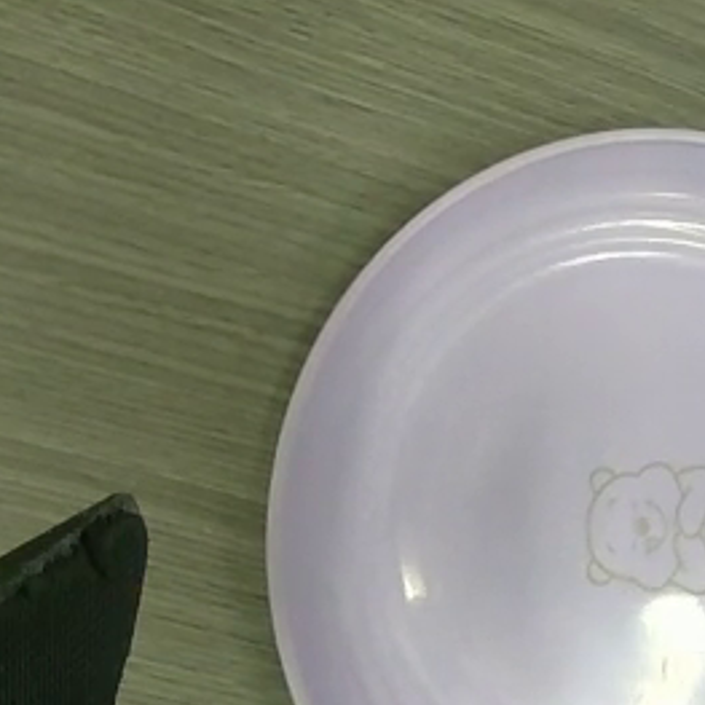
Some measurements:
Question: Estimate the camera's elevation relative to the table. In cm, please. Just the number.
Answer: 26.0

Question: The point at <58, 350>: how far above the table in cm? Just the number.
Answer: 0.0

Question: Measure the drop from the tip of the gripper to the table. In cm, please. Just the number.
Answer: 11.2

